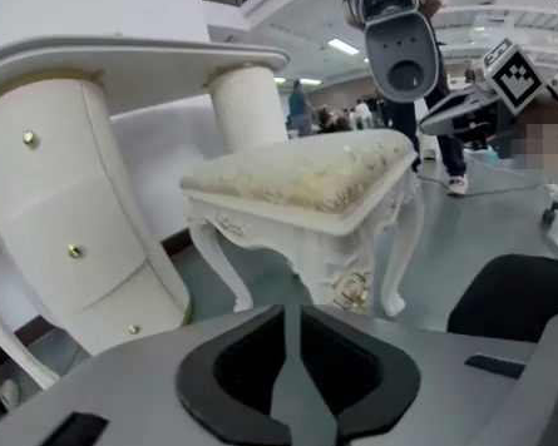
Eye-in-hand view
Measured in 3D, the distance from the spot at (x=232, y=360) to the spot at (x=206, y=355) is 1 centimetre.
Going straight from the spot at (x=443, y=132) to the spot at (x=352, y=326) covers 29 centimetres.
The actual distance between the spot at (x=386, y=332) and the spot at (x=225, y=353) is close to 6 centimetres.
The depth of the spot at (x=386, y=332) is 7 centimetres.
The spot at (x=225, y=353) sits 6 centimetres from the camera.
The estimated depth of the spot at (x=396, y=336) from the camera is 6 centimetres.
